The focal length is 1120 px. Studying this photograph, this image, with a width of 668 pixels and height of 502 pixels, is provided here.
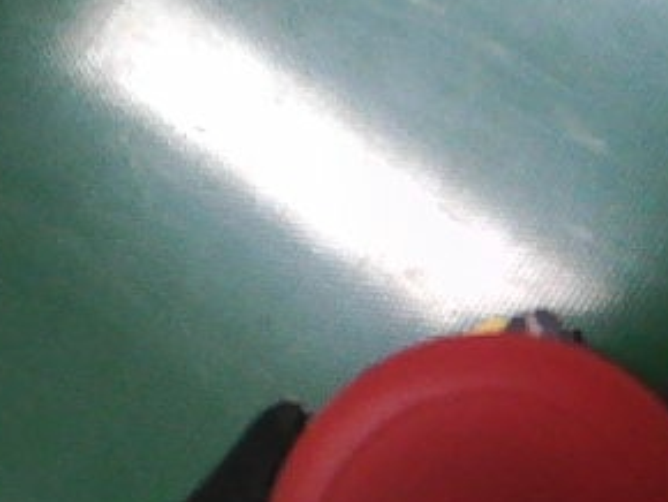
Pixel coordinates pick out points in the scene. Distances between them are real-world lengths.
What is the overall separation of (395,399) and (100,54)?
0.112 m

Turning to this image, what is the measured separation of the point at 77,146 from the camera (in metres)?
0.186

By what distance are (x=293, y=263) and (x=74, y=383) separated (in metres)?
0.038

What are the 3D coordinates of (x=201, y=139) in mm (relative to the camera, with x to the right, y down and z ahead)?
(-21, -18, 182)

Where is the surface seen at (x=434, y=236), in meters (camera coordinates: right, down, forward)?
(0.015, -0.002, 0.172)

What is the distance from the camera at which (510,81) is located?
0.561ft

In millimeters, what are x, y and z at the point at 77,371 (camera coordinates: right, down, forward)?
(-39, 18, 184)

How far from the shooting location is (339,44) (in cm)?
17.8

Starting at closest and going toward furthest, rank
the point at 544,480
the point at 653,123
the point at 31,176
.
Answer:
the point at 544,480 → the point at 653,123 → the point at 31,176

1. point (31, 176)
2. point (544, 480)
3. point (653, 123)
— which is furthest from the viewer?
point (31, 176)

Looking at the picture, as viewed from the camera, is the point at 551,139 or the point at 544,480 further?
the point at 551,139

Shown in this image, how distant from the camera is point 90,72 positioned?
0.187 m

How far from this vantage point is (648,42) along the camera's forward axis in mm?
166

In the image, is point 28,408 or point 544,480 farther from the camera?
point 28,408

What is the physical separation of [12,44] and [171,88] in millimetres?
28

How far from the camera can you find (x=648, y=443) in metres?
0.089

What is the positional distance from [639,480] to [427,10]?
10.4cm

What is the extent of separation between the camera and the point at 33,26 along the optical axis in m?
0.189

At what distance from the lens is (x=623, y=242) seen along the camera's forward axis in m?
0.165

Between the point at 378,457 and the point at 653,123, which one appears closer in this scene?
the point at 378,457

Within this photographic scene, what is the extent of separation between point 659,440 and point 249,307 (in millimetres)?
97

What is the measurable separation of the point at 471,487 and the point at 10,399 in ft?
0.374

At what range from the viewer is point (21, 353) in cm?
18.6
